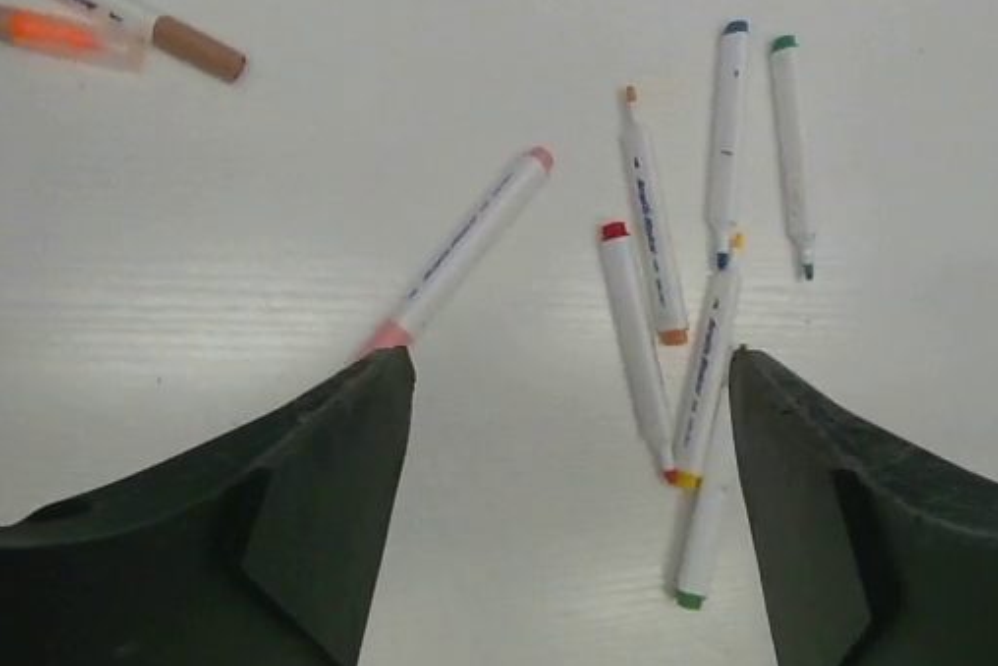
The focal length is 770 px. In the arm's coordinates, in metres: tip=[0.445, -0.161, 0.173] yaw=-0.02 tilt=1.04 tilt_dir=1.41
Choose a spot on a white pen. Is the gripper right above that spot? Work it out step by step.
White pen: at (784, 75)
Going straight down, the gripper lands at: (488, 370)
Gap right in the picture ≈ 0.131 m
Gap up in the picture ≈ 0.133 m
Picture right, in the arm's axes = (cos(yaw), sin(yaw)) = (cos(-0.02), sin(-0.02)) = (1.000, -0.020)
Picture up, in the arm's axes = (-sin(yaw), cos(yaw)) = (0.020, 1.000)
Move = gap right × picture right + gap up × picture up = 0.131 × (1.000, -0.020) + 0.133 × (0.020, 1.000) = (0.134, 0.130) m
Target = tip + move = (0.445, -0.161) + (0.134, 0.130) = (0.579, -0.031) m
Distance to move = √(0.134² + 0.130²) = 0.187 m
Lined up (within 0.02 m)? 0.187 ≥ 0.02, so no
